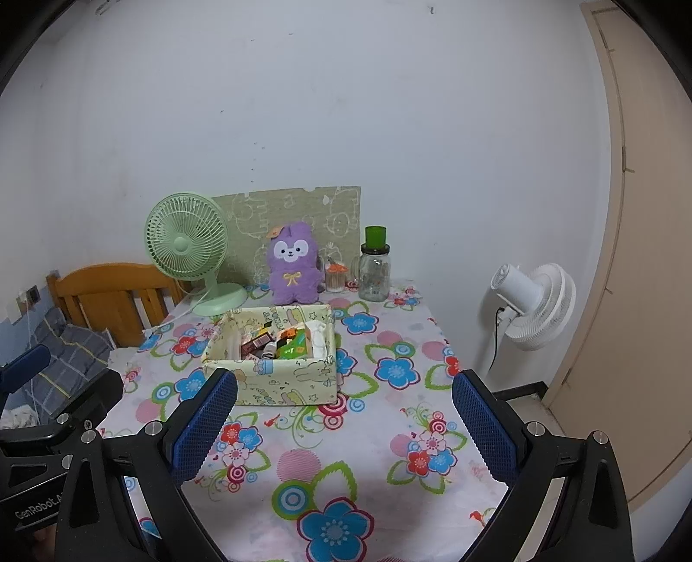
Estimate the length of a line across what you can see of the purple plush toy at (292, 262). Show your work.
True span ≈ 12.8 cm
Endpoints: (268, 265), (316, 261)
Span in pixels = sqrt((316 - 268)^2 + (265 - 261)^2) = 48 px
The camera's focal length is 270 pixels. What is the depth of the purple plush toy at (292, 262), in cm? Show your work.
Distance = focal length * true span / span in pixels = 270 * 12.8 / 48 = 72.0 cm
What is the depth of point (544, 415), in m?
1.036
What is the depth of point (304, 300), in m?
0.683
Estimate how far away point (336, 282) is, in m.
0.736
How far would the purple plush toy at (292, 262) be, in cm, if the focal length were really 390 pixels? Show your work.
Distance = focal length * true span / span in pixels = 390 * 12.8 / 48 = 104.0 cm
